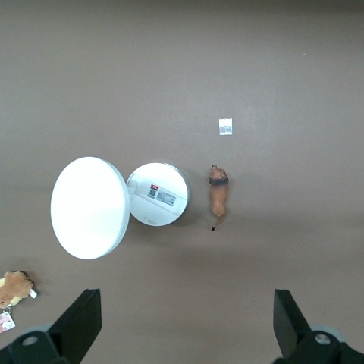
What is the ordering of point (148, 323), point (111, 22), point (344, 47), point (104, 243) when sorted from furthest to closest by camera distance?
point (148, 323) > point (111, 22) > point (344, 47) > point (104, 243)

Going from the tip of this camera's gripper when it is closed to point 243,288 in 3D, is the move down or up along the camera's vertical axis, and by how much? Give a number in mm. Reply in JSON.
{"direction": "down", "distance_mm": 148}

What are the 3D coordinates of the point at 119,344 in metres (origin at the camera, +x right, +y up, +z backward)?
(-0.130, -0.341, -0.622)

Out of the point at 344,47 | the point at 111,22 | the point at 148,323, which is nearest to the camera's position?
the point at 344,47

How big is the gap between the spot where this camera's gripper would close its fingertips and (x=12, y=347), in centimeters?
8.5

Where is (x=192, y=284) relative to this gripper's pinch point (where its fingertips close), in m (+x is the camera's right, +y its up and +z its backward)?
(0.017, -0.142, -0.423)

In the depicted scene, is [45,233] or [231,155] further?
[45,233]

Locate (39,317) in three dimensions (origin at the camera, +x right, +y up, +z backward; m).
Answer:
(-0.299, -0.288, -0.641)

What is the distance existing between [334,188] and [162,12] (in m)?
0.457

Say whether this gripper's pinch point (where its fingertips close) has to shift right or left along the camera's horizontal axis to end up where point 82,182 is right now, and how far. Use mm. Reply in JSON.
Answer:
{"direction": "left", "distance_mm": 118}

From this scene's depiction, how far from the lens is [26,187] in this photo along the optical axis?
616 millimetres

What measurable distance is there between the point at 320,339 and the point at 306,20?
0.562 metres

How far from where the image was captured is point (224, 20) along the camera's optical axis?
1.734 feet

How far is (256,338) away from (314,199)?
0.304 m

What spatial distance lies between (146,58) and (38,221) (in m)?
0.387

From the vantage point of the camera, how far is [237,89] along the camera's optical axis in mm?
537

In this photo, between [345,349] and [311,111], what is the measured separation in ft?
1.634

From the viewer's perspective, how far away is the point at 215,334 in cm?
59.0

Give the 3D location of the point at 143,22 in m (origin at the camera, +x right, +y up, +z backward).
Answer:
(-0.070, 0.294, -0.550)

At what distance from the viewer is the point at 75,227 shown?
0.351 m

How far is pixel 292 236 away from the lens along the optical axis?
21.59 inches

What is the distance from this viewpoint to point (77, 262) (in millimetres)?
617

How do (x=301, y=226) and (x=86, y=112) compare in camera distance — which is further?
(x=86, y=112)

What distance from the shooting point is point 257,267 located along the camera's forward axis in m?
0.564

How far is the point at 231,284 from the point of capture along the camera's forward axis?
57.5cm

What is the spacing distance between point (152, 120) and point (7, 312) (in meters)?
0.509

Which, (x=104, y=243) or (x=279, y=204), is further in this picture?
(x=279, y=204)
